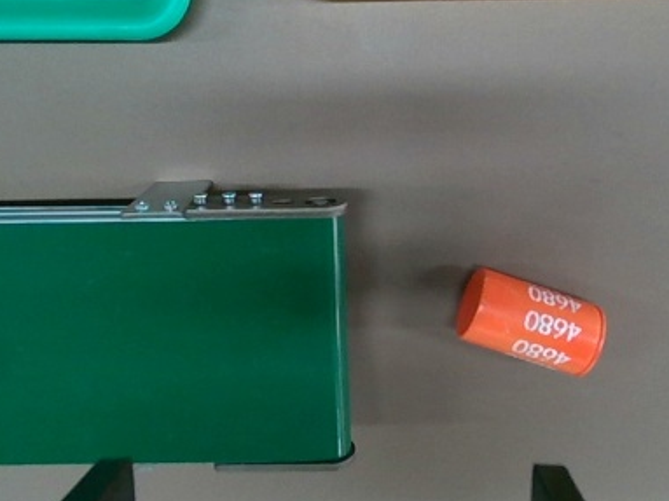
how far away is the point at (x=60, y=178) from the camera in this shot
42.2cm

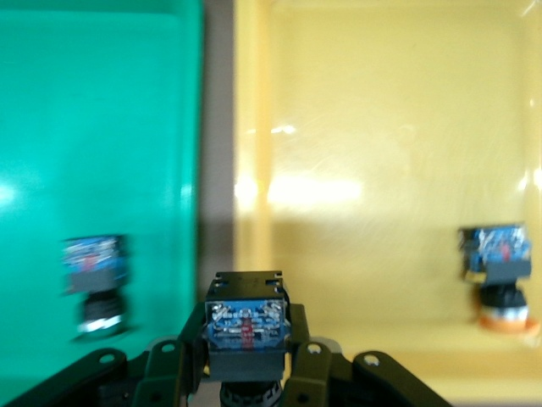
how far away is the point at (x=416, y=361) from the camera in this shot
25.1cm

